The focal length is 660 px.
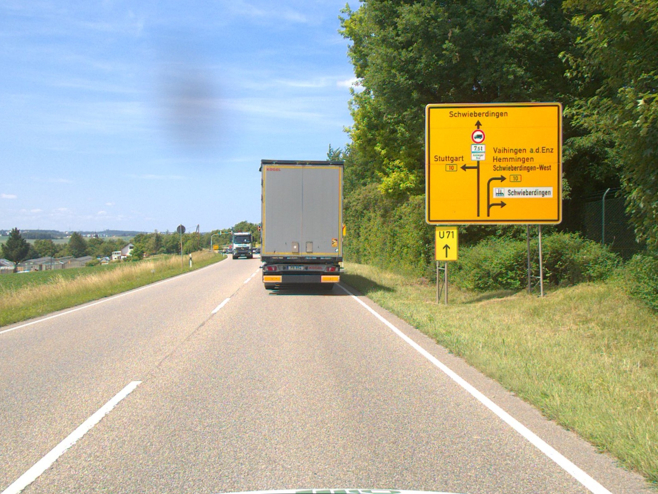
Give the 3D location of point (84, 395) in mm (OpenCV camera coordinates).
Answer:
(-2512, 1456, 6771)

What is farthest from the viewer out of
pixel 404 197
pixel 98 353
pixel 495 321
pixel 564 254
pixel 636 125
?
pixel 404 197

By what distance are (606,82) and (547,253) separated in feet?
20.3

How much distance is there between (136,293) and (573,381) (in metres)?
18.2

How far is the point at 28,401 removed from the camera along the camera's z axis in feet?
22.0

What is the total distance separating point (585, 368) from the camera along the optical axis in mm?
8160

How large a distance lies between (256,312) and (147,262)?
2993cm

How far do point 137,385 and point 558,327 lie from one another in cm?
831

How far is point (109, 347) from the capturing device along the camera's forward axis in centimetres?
1018

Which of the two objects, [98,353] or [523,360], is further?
[98,353]

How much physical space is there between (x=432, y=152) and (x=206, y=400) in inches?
483

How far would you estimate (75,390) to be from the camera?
7.11 meters

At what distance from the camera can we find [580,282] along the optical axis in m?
17.8

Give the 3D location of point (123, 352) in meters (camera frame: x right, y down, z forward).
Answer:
(-3.00, 1.47, 9.65)

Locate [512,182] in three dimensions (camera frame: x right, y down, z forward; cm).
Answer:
(481, -160, 1751)

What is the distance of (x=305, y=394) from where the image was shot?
6832 mm

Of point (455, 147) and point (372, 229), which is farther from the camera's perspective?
point (372, 229)

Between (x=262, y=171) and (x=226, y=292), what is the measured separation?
14.5 ft

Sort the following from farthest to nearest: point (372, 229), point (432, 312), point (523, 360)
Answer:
1. point (372, 229)
2. point (432, 312)
3. point (523, 360)

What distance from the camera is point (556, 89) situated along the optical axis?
22.6 m

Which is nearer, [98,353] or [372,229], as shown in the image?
[98,353]

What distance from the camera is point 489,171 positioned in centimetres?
1754

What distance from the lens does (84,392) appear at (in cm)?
690
